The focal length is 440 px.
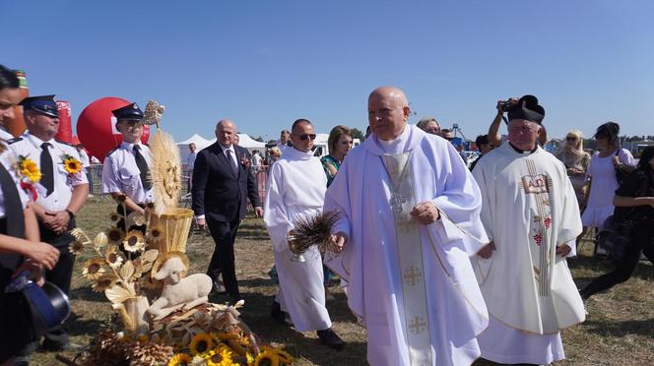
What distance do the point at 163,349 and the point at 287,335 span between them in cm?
205

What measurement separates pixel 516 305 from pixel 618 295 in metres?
3.17

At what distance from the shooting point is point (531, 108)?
3.65 metres

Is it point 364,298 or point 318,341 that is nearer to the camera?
point 364,298

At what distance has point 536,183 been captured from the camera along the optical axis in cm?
362

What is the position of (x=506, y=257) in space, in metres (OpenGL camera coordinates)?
(1.47, -0.61, -3.62)

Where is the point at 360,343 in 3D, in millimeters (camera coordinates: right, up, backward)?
(337, -1597, -4398)

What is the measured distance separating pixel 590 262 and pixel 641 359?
12.4ft

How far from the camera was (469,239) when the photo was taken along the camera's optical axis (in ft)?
9.66

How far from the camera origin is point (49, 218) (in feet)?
12.5

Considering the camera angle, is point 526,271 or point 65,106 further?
point 65,106

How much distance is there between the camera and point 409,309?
9.30 feet

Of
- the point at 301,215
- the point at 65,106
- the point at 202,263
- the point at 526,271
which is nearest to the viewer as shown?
the point at 526,271

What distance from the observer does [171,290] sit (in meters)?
3.09

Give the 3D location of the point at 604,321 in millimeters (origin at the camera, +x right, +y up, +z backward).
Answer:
(3060, -1527, -4895)

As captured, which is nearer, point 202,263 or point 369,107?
point 369,107

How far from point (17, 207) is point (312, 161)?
2.75 meters

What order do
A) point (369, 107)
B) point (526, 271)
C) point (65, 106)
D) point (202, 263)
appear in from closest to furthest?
point (369, 107) < point (526, 271) < point (202, 263) < point (65, 106)

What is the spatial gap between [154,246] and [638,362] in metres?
4.25

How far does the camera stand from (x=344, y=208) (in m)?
3.10

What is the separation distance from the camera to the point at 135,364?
2.64 meters

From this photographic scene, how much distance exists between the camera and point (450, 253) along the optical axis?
283cm

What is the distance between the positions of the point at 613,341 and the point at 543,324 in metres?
1.47
